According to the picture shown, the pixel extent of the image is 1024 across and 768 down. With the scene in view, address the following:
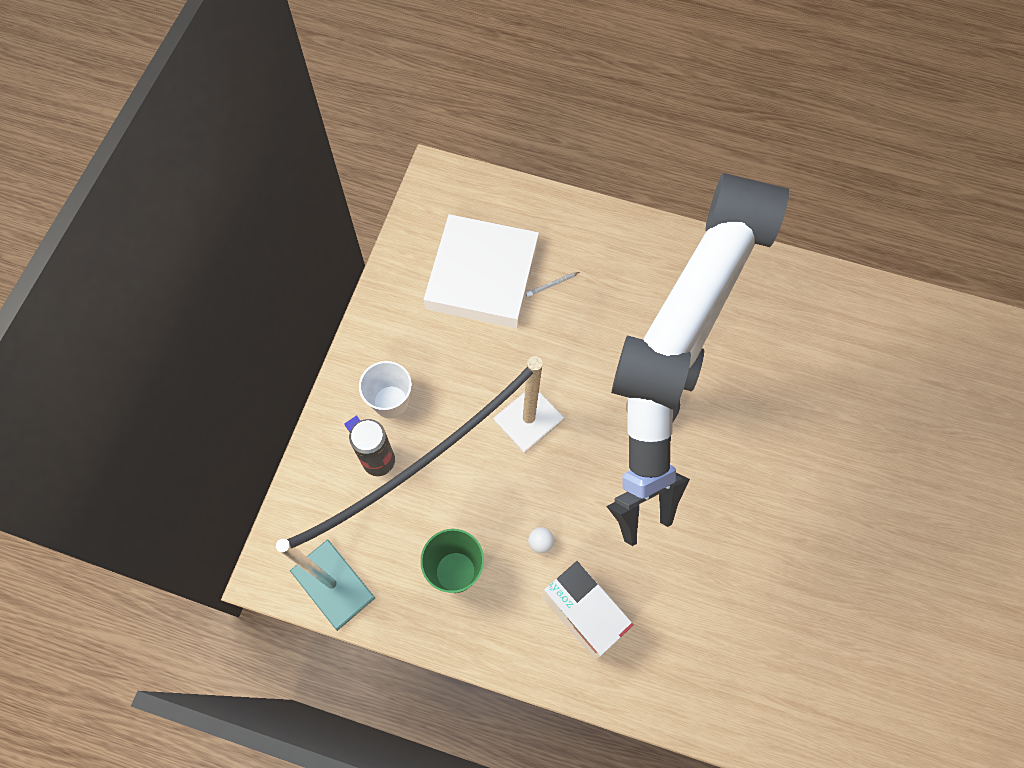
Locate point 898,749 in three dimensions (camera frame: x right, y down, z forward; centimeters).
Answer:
(55.4, 52.4, 119.2)

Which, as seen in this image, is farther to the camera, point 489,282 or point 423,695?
point 423,695

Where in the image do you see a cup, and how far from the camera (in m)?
(452, 560), 1.275 m

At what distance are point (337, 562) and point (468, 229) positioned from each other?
1.979 ft

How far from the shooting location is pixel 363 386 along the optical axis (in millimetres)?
1313

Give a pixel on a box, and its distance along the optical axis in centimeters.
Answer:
(481,271), 142.2 centimeters

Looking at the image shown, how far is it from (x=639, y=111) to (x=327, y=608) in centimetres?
186.9

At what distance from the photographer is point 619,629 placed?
3.836 ft

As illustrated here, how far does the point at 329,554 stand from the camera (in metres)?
1.264

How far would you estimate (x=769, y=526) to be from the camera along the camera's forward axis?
1.307 metres

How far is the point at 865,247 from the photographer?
237.6 centimetres

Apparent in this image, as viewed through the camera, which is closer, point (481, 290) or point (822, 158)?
point (481, 290)

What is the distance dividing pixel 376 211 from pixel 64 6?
128.0cm

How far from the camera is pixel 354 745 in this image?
1328 millimetres

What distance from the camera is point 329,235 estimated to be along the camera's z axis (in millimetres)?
1823

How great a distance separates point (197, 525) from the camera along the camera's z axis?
1588 millimetres

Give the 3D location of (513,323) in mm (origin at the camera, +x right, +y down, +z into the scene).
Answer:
(3, -102, 1409)

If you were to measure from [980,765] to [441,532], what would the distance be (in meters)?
0.837

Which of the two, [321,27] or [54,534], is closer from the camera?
[54,534]
